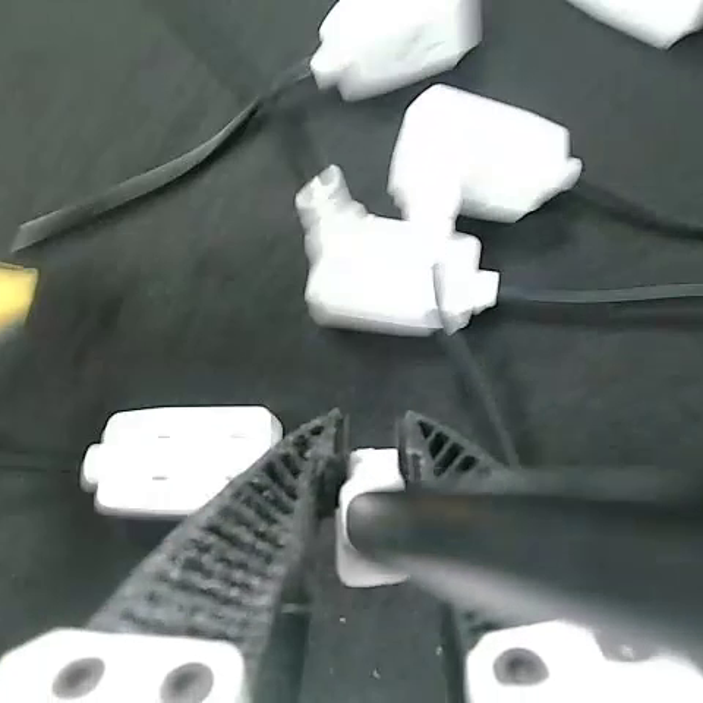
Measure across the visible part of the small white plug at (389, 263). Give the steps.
Physical span ≈ 3.8 cm
Endpoints: (358, 328), (409, 222)
Apparent span = √((409 − 358)² + (328 − 222)²) = 118 px
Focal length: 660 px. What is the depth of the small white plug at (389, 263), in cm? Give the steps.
Depth = focal length × physical span ÷ apparent span = 660 × 3.8 ÷ 118 = 21.3 cm
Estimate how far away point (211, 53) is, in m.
0.259
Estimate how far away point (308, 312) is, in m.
0.223
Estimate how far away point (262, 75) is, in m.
0.255
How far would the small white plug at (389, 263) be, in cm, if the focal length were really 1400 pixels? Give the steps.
Depth = focal length × physical span ÷ apparent span = 1400 × 3.8 ÷ 118 = 45.1 cm
